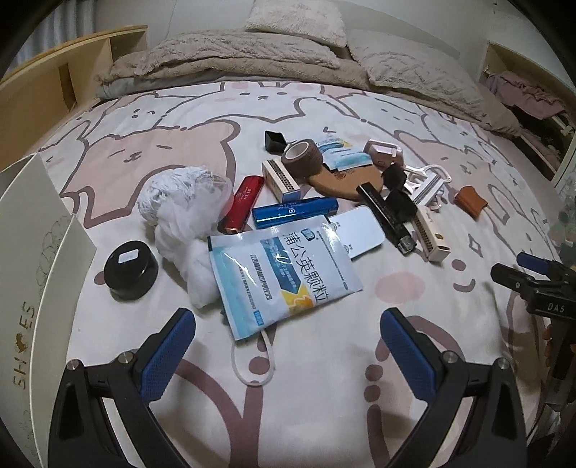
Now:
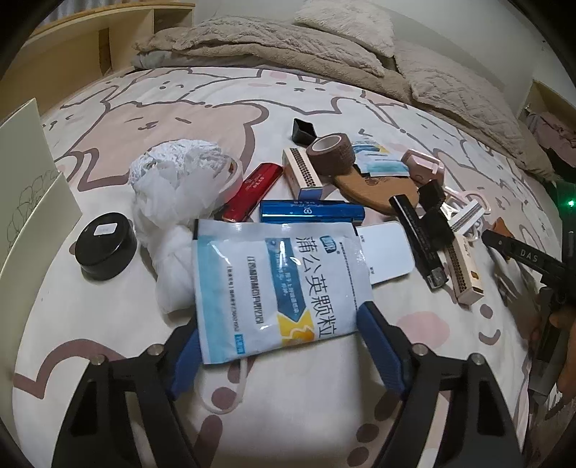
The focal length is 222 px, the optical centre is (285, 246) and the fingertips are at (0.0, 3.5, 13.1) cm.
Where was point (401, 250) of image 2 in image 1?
[372, 227]
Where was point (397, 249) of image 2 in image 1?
[369, 227]
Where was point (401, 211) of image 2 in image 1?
[368, 196]
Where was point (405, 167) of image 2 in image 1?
[367, 157]
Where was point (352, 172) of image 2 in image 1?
[323, 171]
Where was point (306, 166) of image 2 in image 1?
[284, 173]
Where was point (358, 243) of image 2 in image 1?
[332, 229]
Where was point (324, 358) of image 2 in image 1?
[326, 319]
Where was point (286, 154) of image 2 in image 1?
[265, 166]
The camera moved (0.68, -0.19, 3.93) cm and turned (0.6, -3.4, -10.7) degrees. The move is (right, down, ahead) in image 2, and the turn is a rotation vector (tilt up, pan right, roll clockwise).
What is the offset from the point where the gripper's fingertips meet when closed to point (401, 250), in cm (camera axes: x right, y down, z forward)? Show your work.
In image 1: (372, 227)
Lens distortion: too large to triangulate
Depth ~ 14.0 cm
Right of the camera ~ 8.1 cm
Down from the camera ~ 0.2 cm
Offset = (right, down, depth) - fingertips = (8.1, 0.2, 14.0) - (0.0, 3.5, 13.1) = (8.1, -3.3, 0.9) cm
Between the fingers? no
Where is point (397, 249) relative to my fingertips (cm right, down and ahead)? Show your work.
In image 1: (369, 227)
Lens distortion: too large to triangulate
Depth ~ 14.0 cm
Right of the camera ~ 7.8 cm
Down from the camera ~ 0.2 cm
Offset = (right, down, depth) - fingertips = (7.8, 0.2, 14.0) - (0.0, 3.5, 13.1) = (7.8, -3.3, 0.9) cm
Between the fingers? no
